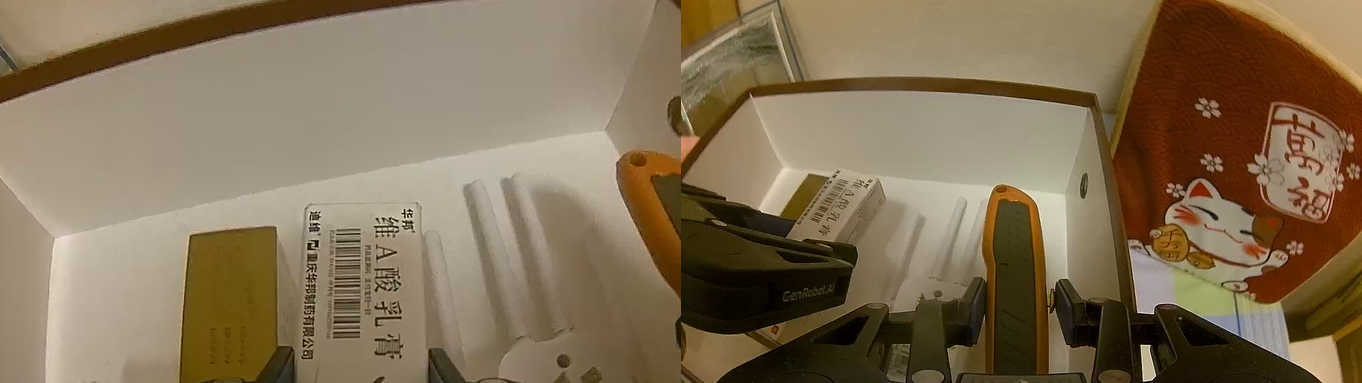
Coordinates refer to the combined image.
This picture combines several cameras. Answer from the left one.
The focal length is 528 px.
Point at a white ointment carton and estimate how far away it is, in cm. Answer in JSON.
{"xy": [363, 292], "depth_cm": 15.0}
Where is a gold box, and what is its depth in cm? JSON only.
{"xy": [232, 292], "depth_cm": 18.2}
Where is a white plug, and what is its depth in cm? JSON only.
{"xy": [554, 369], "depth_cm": 18.8}
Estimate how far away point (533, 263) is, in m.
0.246
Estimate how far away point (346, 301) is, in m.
0.149
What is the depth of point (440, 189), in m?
0.271
